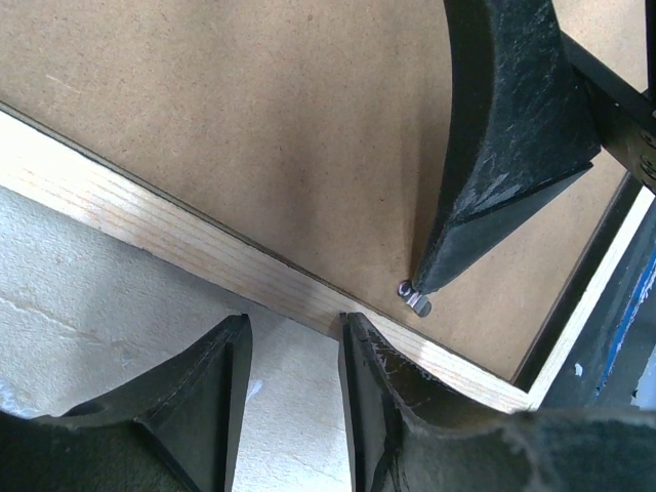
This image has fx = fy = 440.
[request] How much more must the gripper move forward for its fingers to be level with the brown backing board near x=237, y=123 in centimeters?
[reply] 3.1 centimetres
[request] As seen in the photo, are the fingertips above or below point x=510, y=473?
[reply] above
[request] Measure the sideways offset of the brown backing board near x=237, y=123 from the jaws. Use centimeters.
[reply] left 1.6 centimetres
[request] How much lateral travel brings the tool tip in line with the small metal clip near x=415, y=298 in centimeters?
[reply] right 4.6 centimetres
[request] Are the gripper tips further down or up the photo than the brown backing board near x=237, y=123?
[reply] down
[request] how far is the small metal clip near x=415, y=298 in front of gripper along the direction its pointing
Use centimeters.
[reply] 2.3 centimetres
